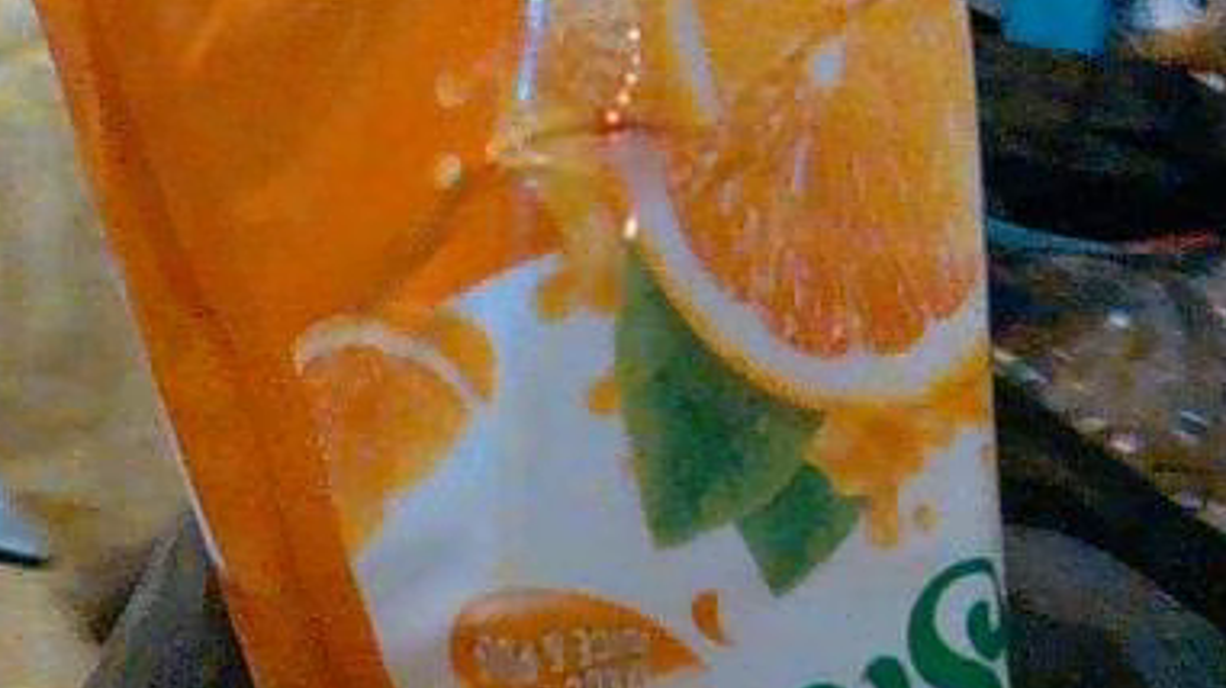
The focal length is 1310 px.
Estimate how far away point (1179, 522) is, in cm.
66.3
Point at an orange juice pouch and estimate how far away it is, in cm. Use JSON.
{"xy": [632, 429], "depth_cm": 6.0}
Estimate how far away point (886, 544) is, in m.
0.06
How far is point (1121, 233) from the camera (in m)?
0.96
